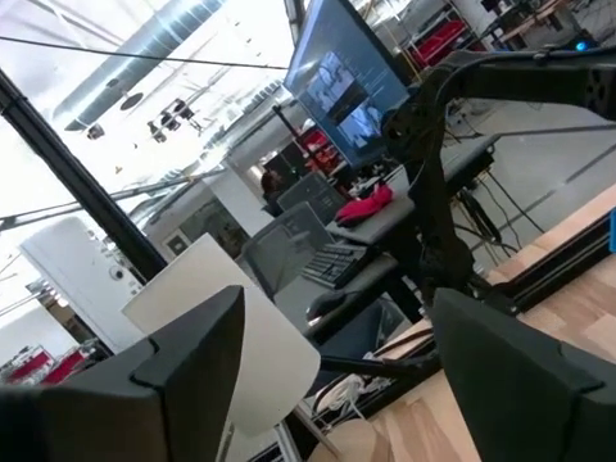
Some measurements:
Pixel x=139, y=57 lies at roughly 3.64 m from the camera.
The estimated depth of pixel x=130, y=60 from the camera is 3.59 m.
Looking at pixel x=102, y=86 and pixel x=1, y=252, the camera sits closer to pixel x=102, y=86.
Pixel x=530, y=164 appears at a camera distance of 3.63 m.
